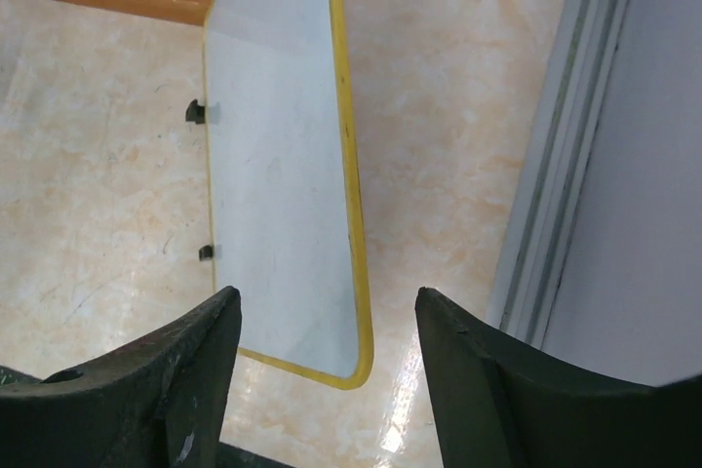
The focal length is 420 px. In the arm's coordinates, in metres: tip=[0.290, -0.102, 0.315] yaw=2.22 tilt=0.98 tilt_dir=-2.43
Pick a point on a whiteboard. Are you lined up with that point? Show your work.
Whiteboard: pixel (287, 219)
Going straight down, the gripper lands at: (344, 291)
Offset right in the picture ≈ -0.042 m
Offset up in the picture ≈ 0.044 m
Picture right, in the arm's axes = (cos(yaw), sin(yaw)) = (cos(2.22), sin(2.22)) = (-0.605, 0.797)
Picture up, in the arm's axes = (-sin(yaw), cos(yaw)) = (-0.797, -0.605)
Move = offset right · picture right + offset up · picture up = -0.042 · (-0.605, 0.797) + 0.044 · (-0.797, -0.605) = (-0.010, -0.060) m
Goal = tip + move = (0.290, -0.102) + (-0.010, -0.060) = (0.280, -0.162) m
Distance to move = √((-0.010)² + (-0.060)²) = 0.061 m
Lined up (within 0.02 m)? 0.061 ≥ 0.02, so no
